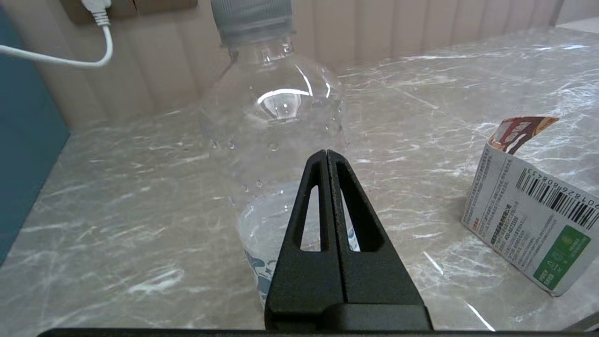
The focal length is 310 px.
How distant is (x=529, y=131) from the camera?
0.26m

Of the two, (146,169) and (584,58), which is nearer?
(146,169)

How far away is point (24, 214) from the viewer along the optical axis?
0.32 m

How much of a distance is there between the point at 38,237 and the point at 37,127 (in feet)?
0.55

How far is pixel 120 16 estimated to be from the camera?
0.41 metres

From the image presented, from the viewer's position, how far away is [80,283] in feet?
0.82

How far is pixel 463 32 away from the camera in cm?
65.4

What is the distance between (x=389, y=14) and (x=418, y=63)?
0.11m

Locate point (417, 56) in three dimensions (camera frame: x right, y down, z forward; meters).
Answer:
(0.241, -0.239, 0.631)

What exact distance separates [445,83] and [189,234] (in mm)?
463

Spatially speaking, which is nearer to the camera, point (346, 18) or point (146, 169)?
point (146, 169)

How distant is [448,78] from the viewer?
1.746ft

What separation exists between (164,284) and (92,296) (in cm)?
5.6

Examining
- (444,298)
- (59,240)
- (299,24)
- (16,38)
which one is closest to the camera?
(444,298)

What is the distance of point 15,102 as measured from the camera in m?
0.35

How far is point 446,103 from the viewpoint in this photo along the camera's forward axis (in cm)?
45.4

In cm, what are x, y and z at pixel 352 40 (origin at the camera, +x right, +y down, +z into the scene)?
(9.7, -24.6, 57.0)

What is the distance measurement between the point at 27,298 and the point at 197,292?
142 millimetres

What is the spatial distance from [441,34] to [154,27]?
54.4cm

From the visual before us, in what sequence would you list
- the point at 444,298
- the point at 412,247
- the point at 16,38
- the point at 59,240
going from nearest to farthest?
the point at 444,298 → the point at 412,247 → the point at 59,240 → the point at 16,38

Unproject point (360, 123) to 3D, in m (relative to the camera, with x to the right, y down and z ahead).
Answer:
(0.082, -0.067, 0.426)

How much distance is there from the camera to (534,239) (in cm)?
20.3

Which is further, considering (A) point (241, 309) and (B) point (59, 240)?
(B) point (59, 240)
